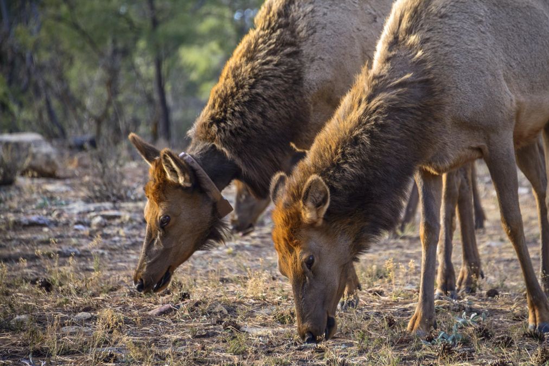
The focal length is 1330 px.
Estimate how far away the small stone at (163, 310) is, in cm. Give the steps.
Endpoints: (148, 314), (174, 306)
Real size ≈ 22.8 cm
Size in the image = √((174 - 148)² + (314 - 306)²) = 27 px
Depth = focal length × real size / size in the image = 1330 × 22.8 / 27 = 1123.1 cm
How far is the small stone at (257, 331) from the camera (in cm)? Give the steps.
Endpoints: (241, 330), (274, 332)
Real size ≈ 25.9 cm
Size in the image = √((274 - 241)² + (332 - 330)²) = 33 px
Depth = focal length × real size / size in the image = 1330 × 25.9 / 33 = 1043.8 cm
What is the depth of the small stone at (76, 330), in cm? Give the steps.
Endpoints: (60, 330), (92, 328)
Real size ≈ 24.1 cm
Size in the image = √((92 - 60)² + (330 - 328)²) = 32 px
Depth = focal length × real size / size in the image = 1330 × 24.1 / 32 = 1001.7 cm
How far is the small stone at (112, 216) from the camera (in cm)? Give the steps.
Endpoints: (98, 215), (123, 215)
Real size ≈ 33.8 cm
Size in the image = 123 - 98 = 25 px
Depth = focal length × real size / size in the image = 1330 × 33.8 / 25 = 1798.2 cm
